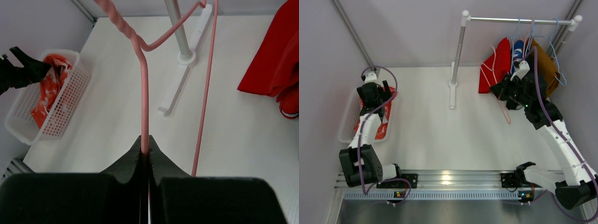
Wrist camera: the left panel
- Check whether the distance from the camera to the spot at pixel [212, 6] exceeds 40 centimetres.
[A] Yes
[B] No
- A
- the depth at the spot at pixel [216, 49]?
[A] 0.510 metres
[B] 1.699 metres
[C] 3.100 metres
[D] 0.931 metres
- A
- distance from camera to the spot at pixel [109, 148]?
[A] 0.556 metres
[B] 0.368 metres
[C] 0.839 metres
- A
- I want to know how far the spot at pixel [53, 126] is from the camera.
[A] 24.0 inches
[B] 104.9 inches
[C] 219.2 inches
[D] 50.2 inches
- A
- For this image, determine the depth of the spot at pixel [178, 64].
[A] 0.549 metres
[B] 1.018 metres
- A
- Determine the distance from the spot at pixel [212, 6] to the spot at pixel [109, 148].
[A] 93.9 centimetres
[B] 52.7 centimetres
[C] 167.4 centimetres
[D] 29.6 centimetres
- B
